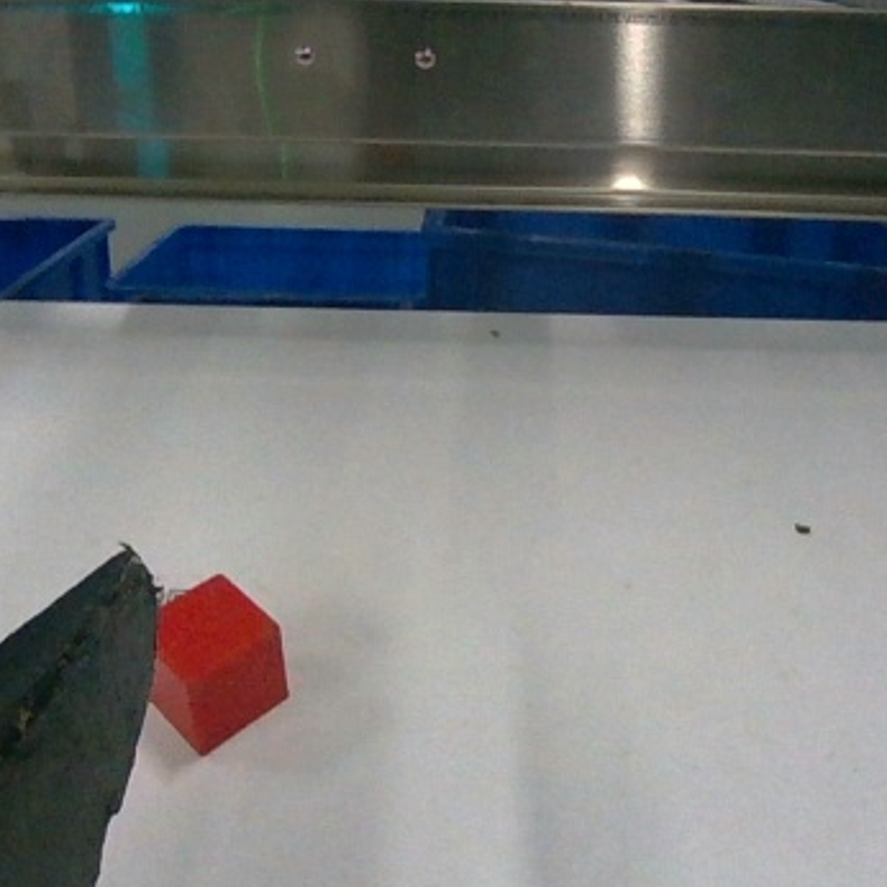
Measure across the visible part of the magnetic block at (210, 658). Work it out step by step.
Actual span ≈ 4.9 cm
Edges: (168, 597), (253, 719)
Span in the image = √((253 - 168)² + (719 - 597)²) = 149 px
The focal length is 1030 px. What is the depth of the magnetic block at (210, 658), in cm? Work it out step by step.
Distance = focal length · actual span / span in the image = 1030 · 4.9 / 149 = 33.9 cm
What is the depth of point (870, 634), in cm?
38.1
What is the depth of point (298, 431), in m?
0.486
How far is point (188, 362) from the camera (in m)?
0.538
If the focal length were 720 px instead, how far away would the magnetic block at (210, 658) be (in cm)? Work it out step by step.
Distance = focal length · actual span / span in the image = 720 · 4.9 / 149 = 23.7 cm
